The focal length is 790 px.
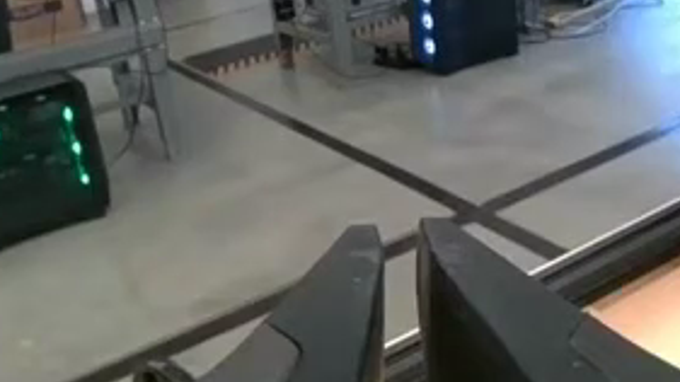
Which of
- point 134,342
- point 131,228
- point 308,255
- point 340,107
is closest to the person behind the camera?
point 134,342

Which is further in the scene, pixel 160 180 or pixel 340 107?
pixel 340 107

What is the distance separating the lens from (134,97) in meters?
3.052

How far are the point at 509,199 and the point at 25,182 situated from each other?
1.517 meters

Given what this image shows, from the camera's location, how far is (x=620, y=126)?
271.8cm

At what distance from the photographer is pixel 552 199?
2307 millimetres

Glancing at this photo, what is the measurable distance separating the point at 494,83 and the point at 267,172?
1126 mm

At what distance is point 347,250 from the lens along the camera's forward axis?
0.095 meters

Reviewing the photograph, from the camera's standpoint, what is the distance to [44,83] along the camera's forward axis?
2485 millimetres

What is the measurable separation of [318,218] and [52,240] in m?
0.863

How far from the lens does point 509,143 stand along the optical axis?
8.914ft

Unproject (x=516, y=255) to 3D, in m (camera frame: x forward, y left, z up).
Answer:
(2.052, -0.452, -0.161)

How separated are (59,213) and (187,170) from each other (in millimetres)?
499

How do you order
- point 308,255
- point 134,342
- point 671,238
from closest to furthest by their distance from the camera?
point 671,238
point 134,342
point 308,255

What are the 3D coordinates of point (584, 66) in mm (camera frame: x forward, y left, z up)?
(3333, -1040, 534)

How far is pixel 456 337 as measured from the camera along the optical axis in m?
0.084

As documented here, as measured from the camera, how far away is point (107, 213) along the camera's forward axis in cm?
264.1

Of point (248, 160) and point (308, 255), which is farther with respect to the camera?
point (248, 160)

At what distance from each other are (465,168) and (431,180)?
13.0cm

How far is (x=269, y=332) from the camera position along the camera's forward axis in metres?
0.074

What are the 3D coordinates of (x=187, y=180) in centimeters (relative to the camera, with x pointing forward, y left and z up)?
(280.9, 54.9, 4.2)

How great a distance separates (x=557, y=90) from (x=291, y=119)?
3.543ft
